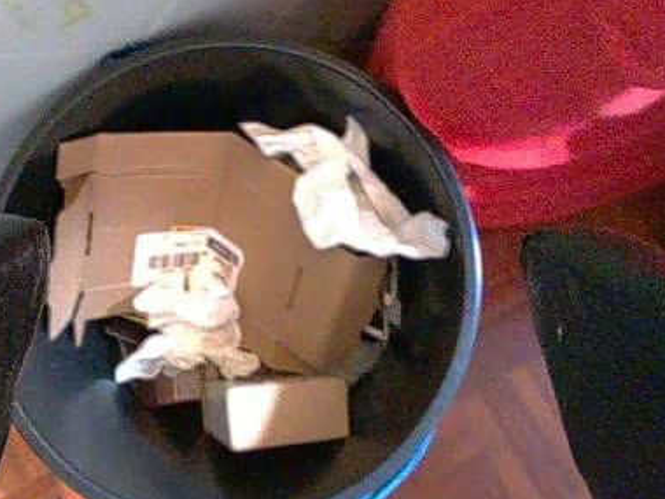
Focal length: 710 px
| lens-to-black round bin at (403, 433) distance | 16.8 inches |
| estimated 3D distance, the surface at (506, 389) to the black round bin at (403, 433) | 11.9 inches |
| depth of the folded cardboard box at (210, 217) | 20.6 inches |
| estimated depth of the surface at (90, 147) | 17.6 inches |
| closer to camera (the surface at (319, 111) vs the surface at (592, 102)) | the surface at (592, 102) |
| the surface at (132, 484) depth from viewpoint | 16.4 inches |
